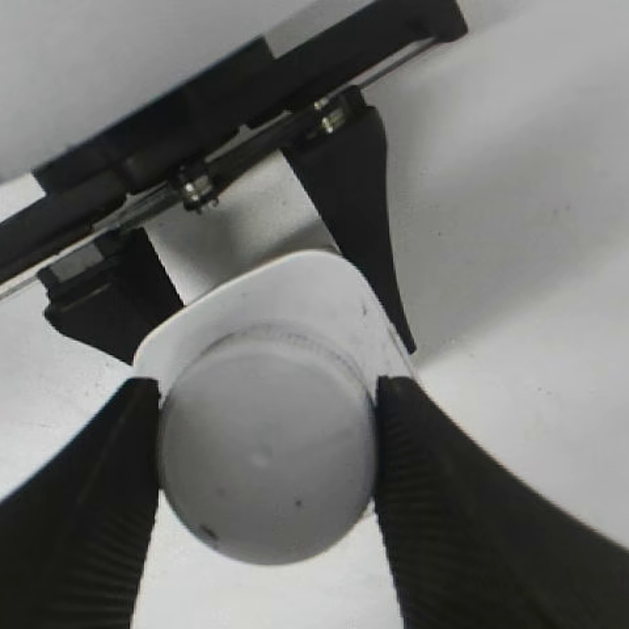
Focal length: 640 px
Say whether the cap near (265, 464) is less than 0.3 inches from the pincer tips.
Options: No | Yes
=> No
